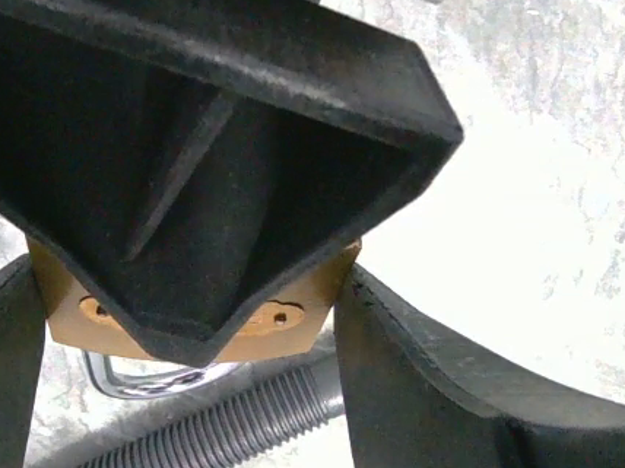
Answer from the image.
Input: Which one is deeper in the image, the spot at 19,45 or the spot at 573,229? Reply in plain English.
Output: The spot at 573,229 is deeper.
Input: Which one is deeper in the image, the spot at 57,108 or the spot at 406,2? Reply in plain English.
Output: The spot at 406,2 is deeper.
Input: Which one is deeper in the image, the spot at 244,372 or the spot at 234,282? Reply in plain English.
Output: The spot at 244,372 is deeper.
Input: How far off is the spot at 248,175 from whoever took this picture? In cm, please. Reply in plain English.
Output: I'd say 8.9 centimetres.
